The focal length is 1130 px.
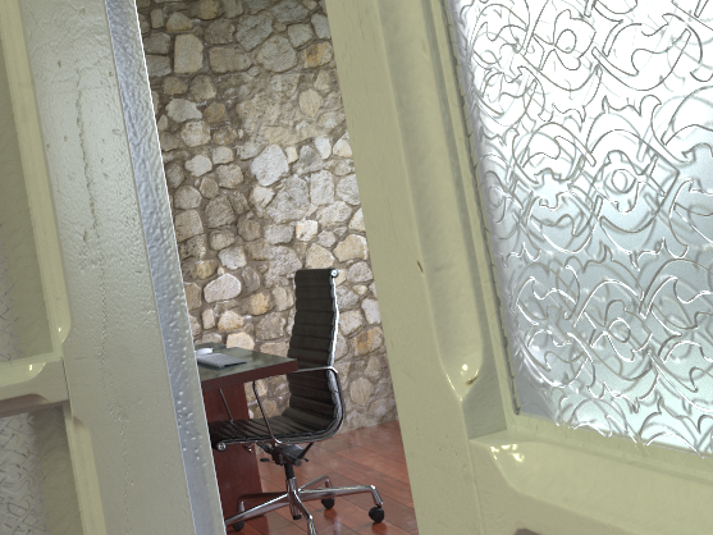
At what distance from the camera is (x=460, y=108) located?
34 cm

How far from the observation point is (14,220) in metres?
0.87

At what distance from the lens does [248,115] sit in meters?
6.31

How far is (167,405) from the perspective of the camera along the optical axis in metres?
0.89

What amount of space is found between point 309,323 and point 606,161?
445 centimetres

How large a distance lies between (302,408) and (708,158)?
456 cm

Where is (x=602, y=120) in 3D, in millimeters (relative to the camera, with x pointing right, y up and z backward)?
(59, 35, -272)

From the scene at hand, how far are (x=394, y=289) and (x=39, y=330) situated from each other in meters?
0.56

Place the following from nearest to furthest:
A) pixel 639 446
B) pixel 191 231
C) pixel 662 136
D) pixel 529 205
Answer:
pixel 662 136, pixel 639 446, pixel 529 205, pixel 191 231

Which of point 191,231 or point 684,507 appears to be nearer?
point 684,507

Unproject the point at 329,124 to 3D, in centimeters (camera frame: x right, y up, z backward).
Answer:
(-15, 82, -649)

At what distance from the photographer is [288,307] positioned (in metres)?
6.39

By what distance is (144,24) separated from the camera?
6.11m

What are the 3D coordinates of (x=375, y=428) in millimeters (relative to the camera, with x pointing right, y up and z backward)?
(107, -895, -6464)

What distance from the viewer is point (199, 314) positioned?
621 cm

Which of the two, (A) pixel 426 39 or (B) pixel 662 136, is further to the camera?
(A) pixel 426 39

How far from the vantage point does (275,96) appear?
20.9ft

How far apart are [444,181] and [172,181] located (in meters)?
5.92

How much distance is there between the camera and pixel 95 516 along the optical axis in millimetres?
882

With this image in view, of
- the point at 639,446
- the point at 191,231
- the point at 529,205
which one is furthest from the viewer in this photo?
the point at 191,231

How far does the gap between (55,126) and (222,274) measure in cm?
540

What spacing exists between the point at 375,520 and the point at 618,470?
4398 mm

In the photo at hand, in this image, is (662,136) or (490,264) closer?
(662,136)
